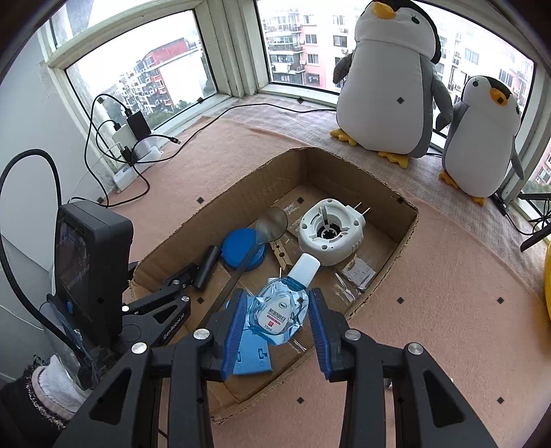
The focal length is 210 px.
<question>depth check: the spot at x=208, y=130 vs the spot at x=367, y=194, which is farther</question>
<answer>the spot at x=208, y=130</answer>
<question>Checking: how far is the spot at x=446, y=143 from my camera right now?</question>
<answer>24.3 cm</answer>
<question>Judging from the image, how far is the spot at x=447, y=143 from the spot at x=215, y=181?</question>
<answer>40.1 cm</answer>
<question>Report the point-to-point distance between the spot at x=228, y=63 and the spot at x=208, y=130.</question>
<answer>23.1 cm</answer>
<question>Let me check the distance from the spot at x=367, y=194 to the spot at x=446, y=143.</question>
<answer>21.4 cm</answer>
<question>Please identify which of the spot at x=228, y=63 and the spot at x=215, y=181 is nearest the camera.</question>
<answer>the spot at x=215, y=181</answer>
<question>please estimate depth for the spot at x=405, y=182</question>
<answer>28.1 cm</answer>
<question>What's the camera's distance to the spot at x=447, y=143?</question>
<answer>24.1 cm</answer>
